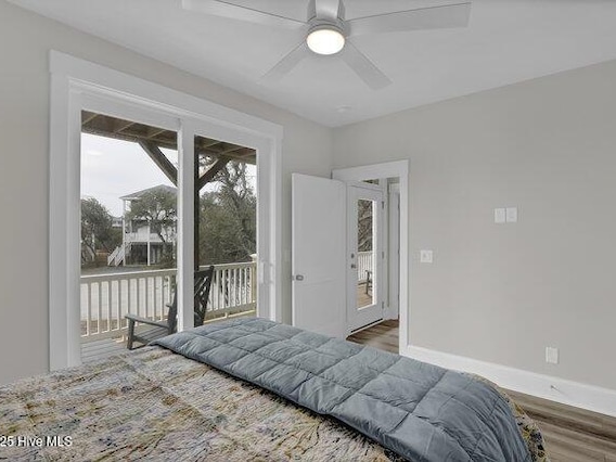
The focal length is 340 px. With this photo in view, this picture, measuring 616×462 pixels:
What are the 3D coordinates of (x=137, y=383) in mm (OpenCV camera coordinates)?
(-665, 594, 1353)

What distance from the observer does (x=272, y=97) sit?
10.7 ft

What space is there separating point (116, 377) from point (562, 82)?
3575mm

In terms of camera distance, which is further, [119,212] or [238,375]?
[119,212]

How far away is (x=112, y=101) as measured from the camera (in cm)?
242

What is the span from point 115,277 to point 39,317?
0.55 metres

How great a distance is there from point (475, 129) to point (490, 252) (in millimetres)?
1142

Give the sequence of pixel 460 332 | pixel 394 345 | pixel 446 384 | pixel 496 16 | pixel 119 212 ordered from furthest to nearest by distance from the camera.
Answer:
pixel 394 345 > pixel 460 332 > pixel 119 212 > pixel 496 16 > pixel 446 384

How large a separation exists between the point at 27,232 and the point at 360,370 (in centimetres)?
202

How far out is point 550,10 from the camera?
1.92 m

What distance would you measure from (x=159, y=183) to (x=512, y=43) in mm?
2738

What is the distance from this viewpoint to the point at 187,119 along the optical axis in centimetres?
284

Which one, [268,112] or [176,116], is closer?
[176,116]

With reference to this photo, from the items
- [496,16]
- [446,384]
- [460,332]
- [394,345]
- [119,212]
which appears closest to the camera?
[446,384]

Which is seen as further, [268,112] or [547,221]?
[268,112]

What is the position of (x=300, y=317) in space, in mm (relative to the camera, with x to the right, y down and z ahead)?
(-70, 891, 3544)

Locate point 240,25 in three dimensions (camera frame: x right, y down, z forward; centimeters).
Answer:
(-42, -126, 212)

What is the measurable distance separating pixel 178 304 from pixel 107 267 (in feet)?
1.96

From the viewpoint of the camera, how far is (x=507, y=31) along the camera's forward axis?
214 cm

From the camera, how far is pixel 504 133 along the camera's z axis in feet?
9.76

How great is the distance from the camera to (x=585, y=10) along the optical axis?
1.92 meters

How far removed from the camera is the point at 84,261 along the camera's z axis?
7.67ft

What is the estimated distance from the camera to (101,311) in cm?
263
